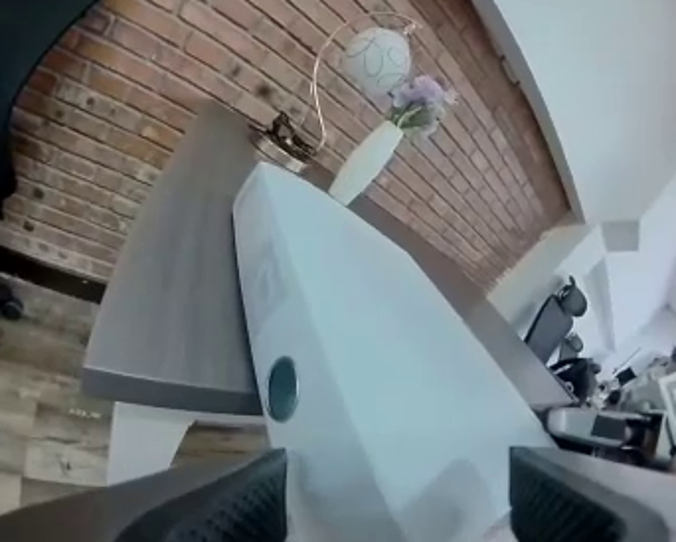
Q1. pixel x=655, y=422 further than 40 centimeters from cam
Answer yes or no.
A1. No.

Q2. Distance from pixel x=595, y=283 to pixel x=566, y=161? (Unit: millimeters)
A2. 1572 millimeters.

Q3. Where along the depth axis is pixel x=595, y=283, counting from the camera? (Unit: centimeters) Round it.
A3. 188 centimeters.

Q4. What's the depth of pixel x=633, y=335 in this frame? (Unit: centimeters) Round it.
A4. 332 centimeters.

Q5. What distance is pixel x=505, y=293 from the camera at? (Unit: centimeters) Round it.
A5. 157 centimeters.

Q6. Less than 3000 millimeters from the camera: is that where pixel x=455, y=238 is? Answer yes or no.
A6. Yes.

